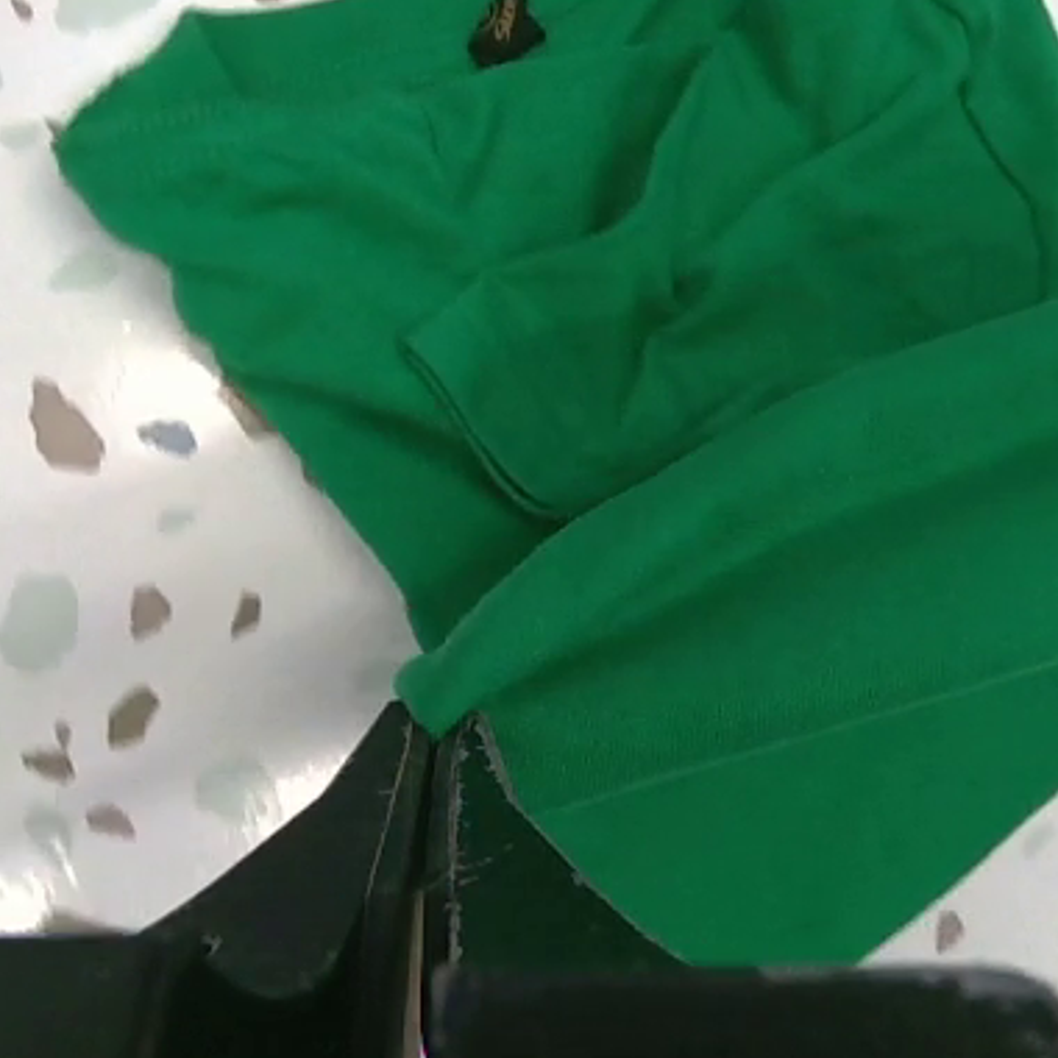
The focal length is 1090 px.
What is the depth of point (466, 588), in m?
0.240
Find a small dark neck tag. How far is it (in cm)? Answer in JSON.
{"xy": [505, 29], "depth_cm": 23.9}
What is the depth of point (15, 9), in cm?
22.1
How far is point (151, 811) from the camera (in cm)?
23.4
